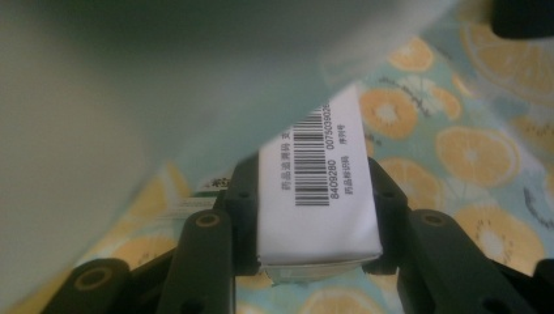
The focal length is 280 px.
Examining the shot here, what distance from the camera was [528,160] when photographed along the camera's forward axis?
20.0 cm

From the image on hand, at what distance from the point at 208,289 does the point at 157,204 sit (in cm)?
11.7

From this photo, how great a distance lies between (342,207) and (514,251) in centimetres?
17.0

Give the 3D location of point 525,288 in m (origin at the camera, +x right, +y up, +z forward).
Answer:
(0.055, -0.029, 0.062)

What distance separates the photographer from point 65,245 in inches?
5.29

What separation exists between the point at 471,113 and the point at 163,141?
0.22 m

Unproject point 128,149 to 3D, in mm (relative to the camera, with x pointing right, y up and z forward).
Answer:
(-86, 4, 163)

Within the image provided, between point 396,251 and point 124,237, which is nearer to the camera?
point 396,251

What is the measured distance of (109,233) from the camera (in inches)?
5.68

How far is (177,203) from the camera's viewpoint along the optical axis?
0.517 feet

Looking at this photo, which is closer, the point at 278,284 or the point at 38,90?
the point at 278,284

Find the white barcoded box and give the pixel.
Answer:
(316,190)

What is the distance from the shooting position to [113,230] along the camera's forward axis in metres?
0.14

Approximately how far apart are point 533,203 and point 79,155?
0.926 feet

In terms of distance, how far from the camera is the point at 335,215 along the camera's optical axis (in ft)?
0.21

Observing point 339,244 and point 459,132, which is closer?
point 339,244

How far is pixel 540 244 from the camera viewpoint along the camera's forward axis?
0.17 metres

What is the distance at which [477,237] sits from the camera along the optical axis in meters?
0.17
